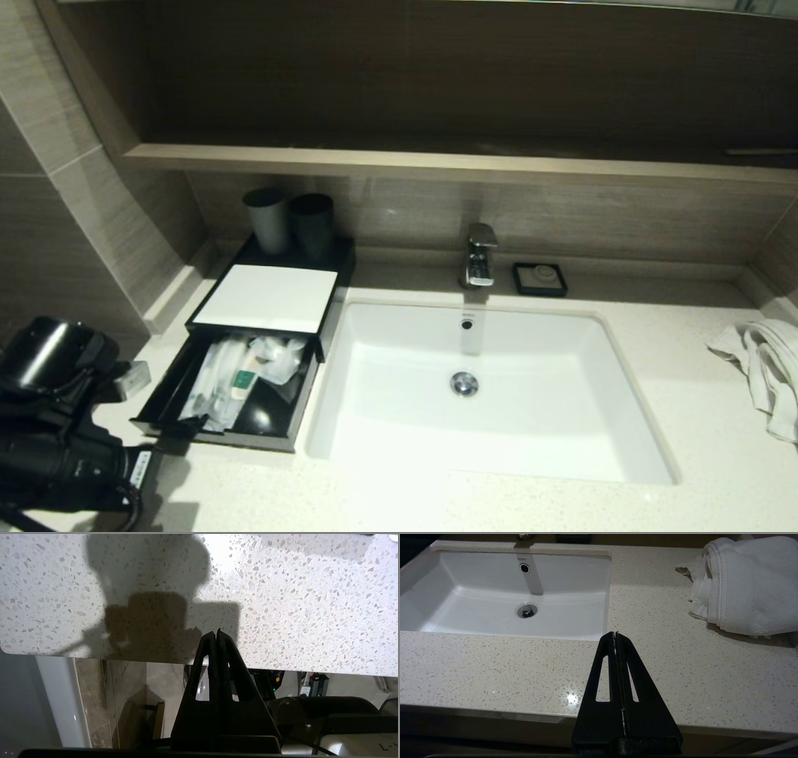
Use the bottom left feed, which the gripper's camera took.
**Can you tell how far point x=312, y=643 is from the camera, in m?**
roughly 0.200 m

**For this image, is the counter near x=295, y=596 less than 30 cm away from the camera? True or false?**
true

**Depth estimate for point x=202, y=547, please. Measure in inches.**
roughly 6.1 in

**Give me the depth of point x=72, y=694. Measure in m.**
roughly 0.508 m

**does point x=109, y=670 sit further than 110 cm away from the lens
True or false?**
false

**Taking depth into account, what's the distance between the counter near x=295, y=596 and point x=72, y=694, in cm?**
roughly 54.7 cm

